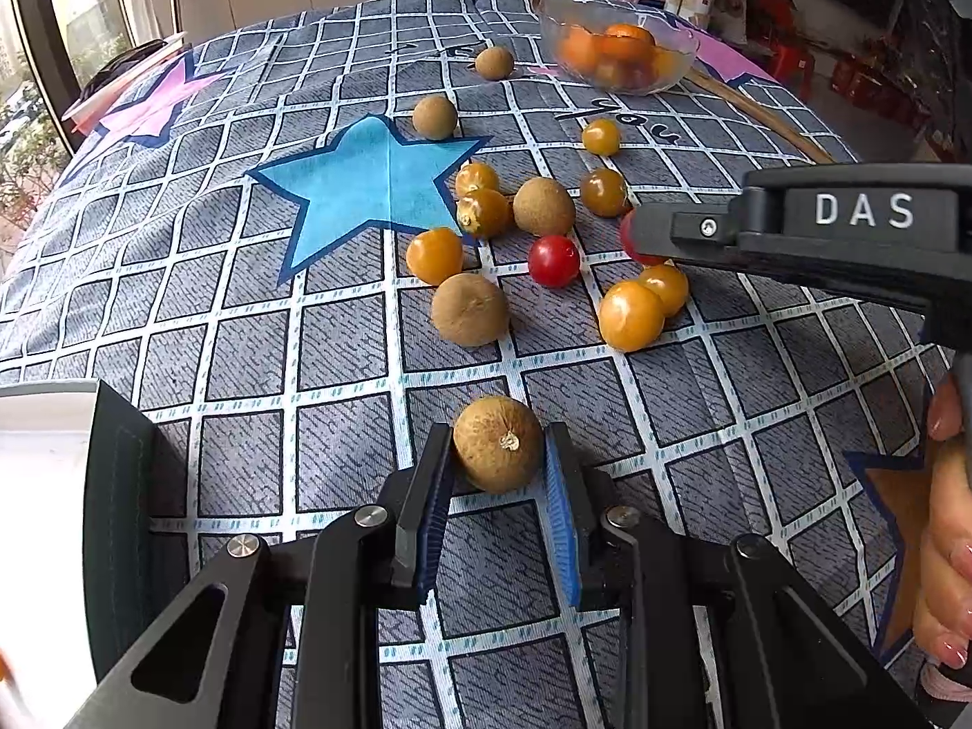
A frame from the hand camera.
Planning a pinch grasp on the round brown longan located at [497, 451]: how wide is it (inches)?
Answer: 1
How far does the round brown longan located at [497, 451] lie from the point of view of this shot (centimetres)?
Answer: 11
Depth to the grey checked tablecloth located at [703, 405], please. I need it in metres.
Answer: 0.14
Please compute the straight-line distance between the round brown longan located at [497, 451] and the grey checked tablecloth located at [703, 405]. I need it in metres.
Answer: 0.08
